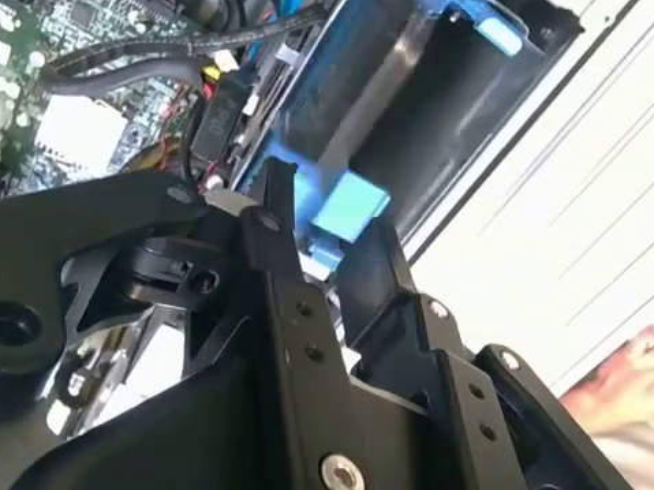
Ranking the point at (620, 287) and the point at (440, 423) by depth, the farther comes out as the point at (620, 287).
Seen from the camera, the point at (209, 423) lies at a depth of 0.07 meters.
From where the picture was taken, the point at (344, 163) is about 0.21 meters away.
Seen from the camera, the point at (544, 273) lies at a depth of 0.41 meters.
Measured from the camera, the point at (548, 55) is 0.18 meters away.
